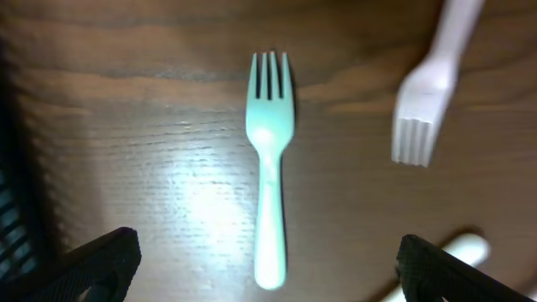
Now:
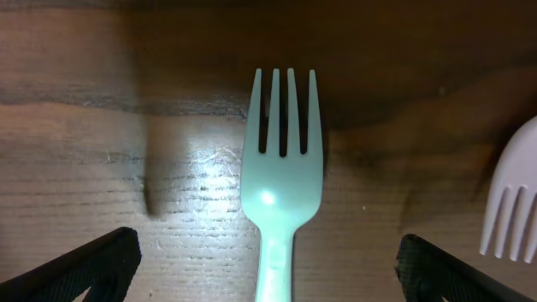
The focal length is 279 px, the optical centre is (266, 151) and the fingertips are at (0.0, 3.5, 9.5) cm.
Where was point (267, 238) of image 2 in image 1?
[262, 154]
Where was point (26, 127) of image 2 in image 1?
[122, 92]
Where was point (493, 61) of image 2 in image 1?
[382, 42]
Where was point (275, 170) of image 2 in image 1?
[266, 108]
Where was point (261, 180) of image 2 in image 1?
[258, 115]
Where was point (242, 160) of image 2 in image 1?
[246, 104]
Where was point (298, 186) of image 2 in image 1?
[280, 119]
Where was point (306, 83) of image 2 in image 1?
[281, 61]
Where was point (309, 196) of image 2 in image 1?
[286, 124]
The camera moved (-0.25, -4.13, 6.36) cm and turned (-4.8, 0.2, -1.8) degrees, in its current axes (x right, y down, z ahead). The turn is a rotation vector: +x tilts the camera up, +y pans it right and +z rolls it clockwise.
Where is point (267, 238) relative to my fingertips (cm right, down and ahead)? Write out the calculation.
Same point in image 1: (262, 154)
Lens distortion: small
With the camera's turn undone = (262, 154) rotated by (4.8, -0.2, 1.8) degrees = (261, 130)
Disparity in y = 130 - 238 = -108 px
Pixels from centre = 130 - 151 = -21 px
Depth = (focal length × move down - pixels from centre × move ahead) / disparity = (279 × (-4.13) - (-21) × 6.36) / (-108) = (-1152.27 - (-133.56)) / (-108) = -1018.71 / (-108) = 9.4 cm
Right of the camera = (x - centre x) × depth / focal length = (267 - 266) × 9.4 / 279 = 0.0 cm
Down from the camera = (y - centre y) × depth / focal length = (238 - 151) × 9.4 / 279 = 2.9 cm
Offset = (right, down, depth) - fingertips = (0.0, 2.9, 9.4) - (0.0, 3.5, 9.5) = (0.0, -0.6, -0.1) cm
Between the fingers? yes
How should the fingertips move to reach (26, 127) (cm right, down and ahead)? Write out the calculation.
Same point in image 1: (122, 92)
Lens distortion: small
With the camera's turn undone = (122, 92) rotated by (4.8, -0.2, 1.8) degrees = (120, 62)
Disparity in x = 120 - 26 = 94 px
Pixels from centre = 120 - 266 = -146 px
Depth = (focal length × move right - pixels from centre × move ahead) / disparity = (279 × (-0.25) - (-146) × 6.36) / 94 = (-69.75 - (-928.56)) / 94 = 858.81 / 94 = 9.1 cm
Right of the camera = (x - centre x) × depth / focal length = (26 - 266) × 9.1 / 279 = -7.8 cm
Down from the camera = (y - centre y) × depth / focal length = (127 - 151) × 9.1 / 279 = -0.8 cm
Offset = (right, down, depth) - fingertips = (-7.8, -0.8, 9.1) - (0.0, 3.5, 9.5) = (-7.8, -4.3, -0.4) cm
Between the fingers? no
